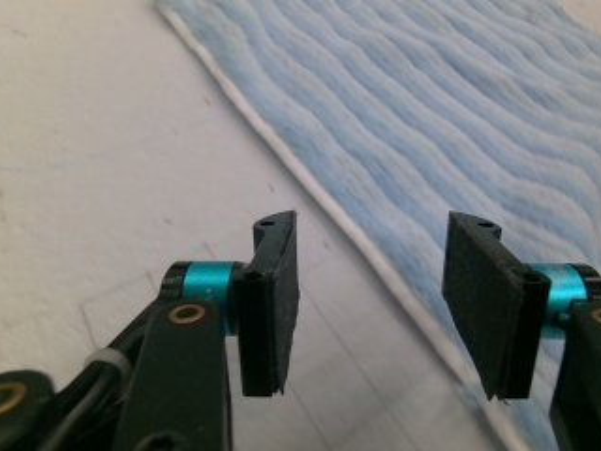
> Report the depth value at the spot at (x=158, y=331). Measure in centimeters.
6.5
> does the camera sit more than 10 centimeters from the spot at (x=181, y=93)
True or false?
True
> Tell me how far into the scene the spot at (x=55, y=27) sits, measured from the camera. Measure in centimeters.
20.6
> Depth of the spot at (x=57, y=124) from the viewer (centimeters)?
16.7
